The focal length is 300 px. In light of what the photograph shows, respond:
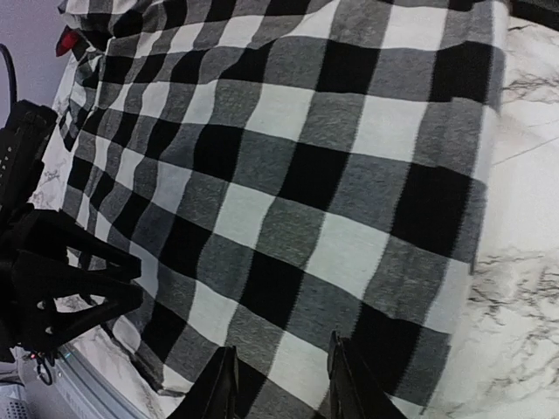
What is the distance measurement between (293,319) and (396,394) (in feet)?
0.25

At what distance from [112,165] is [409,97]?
30.3cm

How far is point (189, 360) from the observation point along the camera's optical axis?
0.20 metres

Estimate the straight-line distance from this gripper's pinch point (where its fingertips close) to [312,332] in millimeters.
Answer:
80

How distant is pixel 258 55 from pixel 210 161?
9.3cm

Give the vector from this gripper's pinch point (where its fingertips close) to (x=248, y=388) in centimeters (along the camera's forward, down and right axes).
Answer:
(8.6, 7.1, -1.7)

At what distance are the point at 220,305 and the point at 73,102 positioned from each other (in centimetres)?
41.8

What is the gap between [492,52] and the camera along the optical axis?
4.75 inches

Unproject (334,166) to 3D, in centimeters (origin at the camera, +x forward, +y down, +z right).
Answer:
(17.9, -2.5, 3.8)

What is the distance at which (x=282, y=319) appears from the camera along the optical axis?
17.8 centimetres

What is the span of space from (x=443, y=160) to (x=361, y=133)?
55 mm

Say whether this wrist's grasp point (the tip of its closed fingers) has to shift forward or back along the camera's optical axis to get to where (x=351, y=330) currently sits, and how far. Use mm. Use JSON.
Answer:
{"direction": "forward", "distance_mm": 59}

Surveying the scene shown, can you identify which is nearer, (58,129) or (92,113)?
(92,113)

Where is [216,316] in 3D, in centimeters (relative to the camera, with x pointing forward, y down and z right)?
(20.2, 7.8, -4.0)

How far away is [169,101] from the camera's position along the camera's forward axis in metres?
0.27

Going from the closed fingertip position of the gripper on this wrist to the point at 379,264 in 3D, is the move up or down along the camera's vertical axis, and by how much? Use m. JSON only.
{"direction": "up", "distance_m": 0.021}

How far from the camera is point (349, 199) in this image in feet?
0.56

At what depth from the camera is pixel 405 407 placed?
12.1cm

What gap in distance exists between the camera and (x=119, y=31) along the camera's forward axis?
30.8 cm

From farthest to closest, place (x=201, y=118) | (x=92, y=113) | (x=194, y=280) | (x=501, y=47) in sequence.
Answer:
1. (x=92, y=113)
2. (x=201, y=118)
3. (x=194, y=280)
4. (x=501, y=47)

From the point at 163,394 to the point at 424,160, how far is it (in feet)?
0.84

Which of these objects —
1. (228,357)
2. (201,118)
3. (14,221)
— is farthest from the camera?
(201,118)

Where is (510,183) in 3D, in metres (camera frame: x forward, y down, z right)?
(0.130, -0.013, 0.131)

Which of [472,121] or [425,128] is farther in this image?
[425,128]

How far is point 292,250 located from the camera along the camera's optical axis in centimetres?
18.2

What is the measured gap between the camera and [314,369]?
0.17 meters
